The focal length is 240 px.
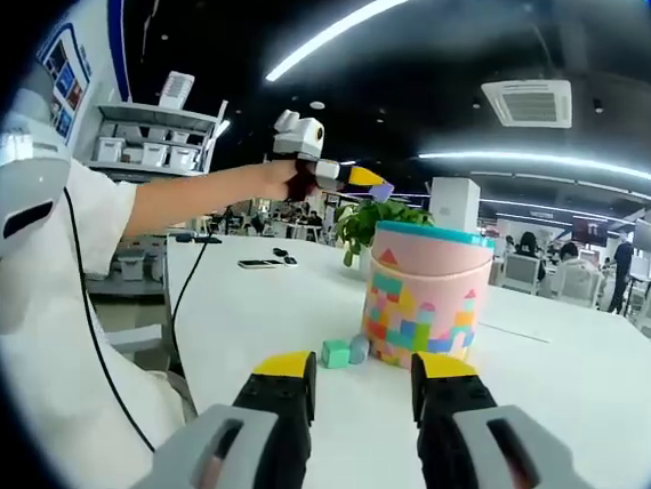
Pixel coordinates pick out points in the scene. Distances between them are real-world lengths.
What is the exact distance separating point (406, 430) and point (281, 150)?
1.342 feet

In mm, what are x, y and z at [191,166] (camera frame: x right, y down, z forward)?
(-1382, -780, 2067)

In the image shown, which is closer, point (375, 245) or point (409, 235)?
point (409, 235)

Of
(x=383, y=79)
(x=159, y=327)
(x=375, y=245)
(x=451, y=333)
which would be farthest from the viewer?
(x=383, y=79)

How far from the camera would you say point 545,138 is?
2014 millimetres

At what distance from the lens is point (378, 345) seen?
12.73 inches

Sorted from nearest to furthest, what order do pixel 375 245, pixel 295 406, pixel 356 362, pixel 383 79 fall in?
pixel 295 406 → pixel 356 362 → pixel 375 245 → pixel 383 79

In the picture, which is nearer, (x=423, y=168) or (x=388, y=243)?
(x=388, y=243)

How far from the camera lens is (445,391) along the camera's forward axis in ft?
0.21

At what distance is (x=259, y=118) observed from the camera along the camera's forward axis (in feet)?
12.73

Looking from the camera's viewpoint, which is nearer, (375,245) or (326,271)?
(375,245)

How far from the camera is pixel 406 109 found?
279.8cm

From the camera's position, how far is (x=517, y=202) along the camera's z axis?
4470 mm

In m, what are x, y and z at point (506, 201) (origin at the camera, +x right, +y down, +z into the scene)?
(4.527, -1.115, 4.728)

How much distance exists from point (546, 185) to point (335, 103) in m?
4.97

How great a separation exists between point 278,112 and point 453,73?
9.383ft

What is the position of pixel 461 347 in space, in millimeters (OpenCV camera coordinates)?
(195, 153, 285)

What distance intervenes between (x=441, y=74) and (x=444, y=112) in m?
0.79

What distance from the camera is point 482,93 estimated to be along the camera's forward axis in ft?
6.06

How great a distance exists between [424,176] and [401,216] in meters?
5.37

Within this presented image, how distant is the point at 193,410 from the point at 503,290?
45.08 inches

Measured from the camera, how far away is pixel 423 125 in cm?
309.2

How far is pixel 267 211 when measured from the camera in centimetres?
679.5
